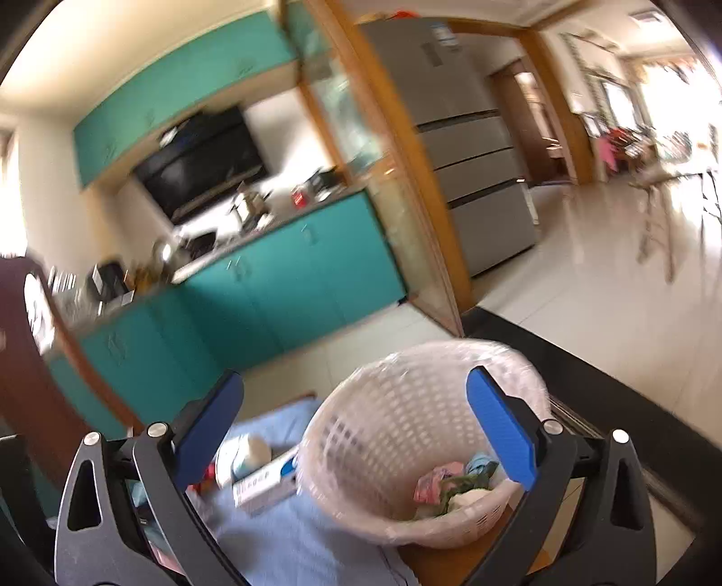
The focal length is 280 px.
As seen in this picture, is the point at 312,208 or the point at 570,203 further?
the point at 570,203

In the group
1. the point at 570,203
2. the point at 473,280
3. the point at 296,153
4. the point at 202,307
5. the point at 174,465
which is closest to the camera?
the point at 174,465

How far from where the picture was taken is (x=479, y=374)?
9.9 cm

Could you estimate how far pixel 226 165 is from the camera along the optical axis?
1.621m

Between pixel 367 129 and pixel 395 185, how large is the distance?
0.292 m

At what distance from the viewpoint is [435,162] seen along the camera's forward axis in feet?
4.556

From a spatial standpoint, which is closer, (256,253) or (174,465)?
(174,465)

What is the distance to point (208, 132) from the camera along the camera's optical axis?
4.636 ft

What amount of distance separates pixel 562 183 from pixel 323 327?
3.772m

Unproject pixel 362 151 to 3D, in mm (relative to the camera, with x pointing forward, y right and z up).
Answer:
(1313, 27, 732)

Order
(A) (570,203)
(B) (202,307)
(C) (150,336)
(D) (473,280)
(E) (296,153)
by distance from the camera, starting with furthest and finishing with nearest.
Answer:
(A) (570,203), (E) (296,153), (D) (473,280), (B) (202,307), (C) (150,336)

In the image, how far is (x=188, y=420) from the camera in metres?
0.070

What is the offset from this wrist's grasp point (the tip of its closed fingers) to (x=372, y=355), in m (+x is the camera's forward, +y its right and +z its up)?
(1.239, 0.072, -0.279)

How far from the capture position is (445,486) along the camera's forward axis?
31.4 cm

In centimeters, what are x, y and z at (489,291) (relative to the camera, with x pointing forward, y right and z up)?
(143.8, 74.1, 0.6)

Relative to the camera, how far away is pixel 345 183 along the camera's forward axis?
73.64 inches

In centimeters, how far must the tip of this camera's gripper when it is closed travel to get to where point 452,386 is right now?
31.4

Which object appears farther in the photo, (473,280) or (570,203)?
(570,203)

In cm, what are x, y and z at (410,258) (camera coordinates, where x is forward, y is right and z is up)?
(139.1, 27.2, 17.6)

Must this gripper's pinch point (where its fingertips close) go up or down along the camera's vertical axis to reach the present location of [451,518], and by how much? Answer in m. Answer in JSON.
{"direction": "down", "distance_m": 0.136}

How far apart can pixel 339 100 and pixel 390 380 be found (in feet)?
4.569

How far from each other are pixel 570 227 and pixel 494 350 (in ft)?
6.787

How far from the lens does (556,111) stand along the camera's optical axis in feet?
7.530

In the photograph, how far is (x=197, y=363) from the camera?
1325 millimetres

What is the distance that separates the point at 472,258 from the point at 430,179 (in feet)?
2.094

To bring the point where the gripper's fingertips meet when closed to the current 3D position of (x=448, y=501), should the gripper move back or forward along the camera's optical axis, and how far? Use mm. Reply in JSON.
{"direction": "forward", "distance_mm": 147}

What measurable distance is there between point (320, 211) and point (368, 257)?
1.278 ft
